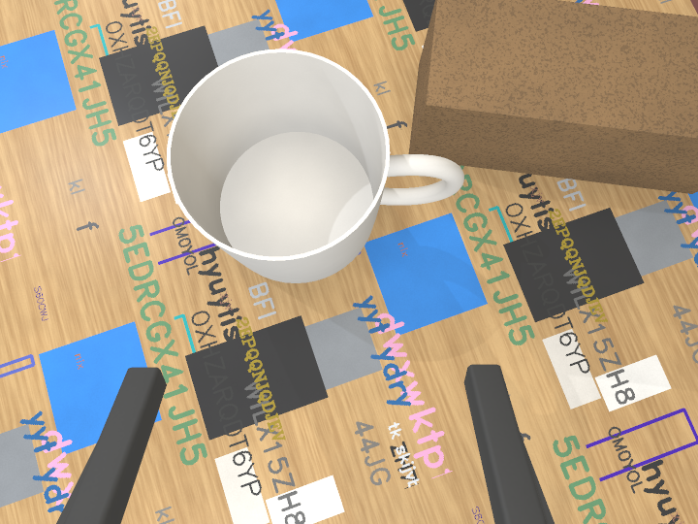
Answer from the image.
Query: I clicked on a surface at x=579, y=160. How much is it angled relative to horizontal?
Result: 90 degrees.
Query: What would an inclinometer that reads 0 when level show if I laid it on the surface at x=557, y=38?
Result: 0 degrees.
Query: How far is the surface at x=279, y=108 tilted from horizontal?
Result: 89 degrees.
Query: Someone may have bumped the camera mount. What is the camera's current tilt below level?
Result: 80 degrees.
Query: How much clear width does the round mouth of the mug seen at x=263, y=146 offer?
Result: 0.096m.
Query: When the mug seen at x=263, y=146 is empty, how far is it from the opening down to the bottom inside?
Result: 0.083m.
